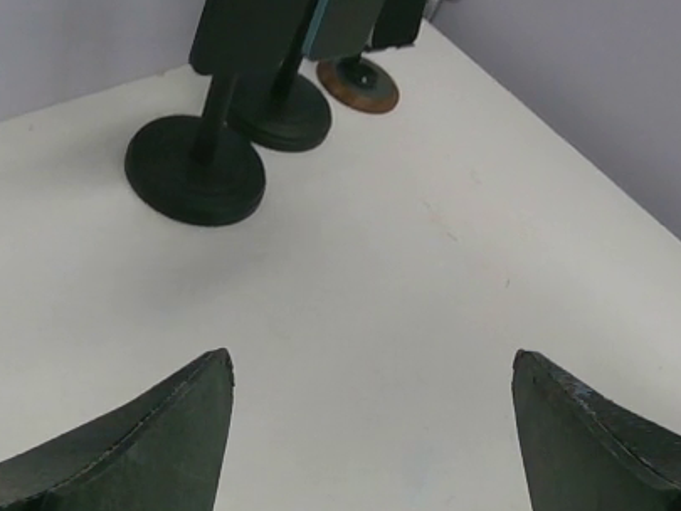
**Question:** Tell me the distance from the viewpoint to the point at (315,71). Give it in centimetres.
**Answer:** 70.7 cm

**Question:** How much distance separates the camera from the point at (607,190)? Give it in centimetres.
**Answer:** 78.2 cm

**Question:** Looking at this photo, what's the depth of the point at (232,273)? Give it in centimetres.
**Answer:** 50.5 cm

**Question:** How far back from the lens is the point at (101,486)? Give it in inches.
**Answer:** 3.2 in

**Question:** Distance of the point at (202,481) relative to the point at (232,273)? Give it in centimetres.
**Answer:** 38.4 cm

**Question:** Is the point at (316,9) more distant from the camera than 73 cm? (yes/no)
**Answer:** no

